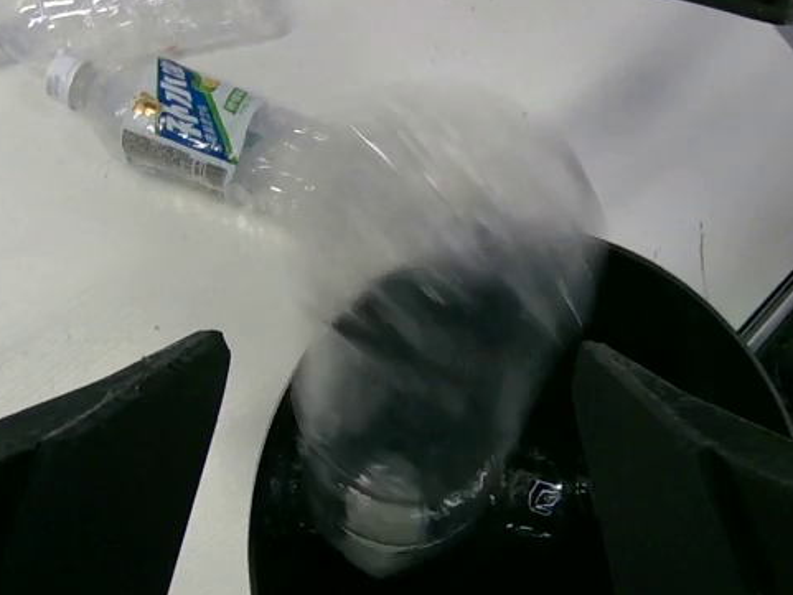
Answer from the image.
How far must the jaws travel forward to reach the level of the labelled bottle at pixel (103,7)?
About 34.7 cm

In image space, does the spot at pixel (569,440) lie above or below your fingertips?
Below

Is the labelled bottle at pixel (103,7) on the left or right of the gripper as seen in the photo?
Left

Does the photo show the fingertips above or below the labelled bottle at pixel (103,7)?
Below

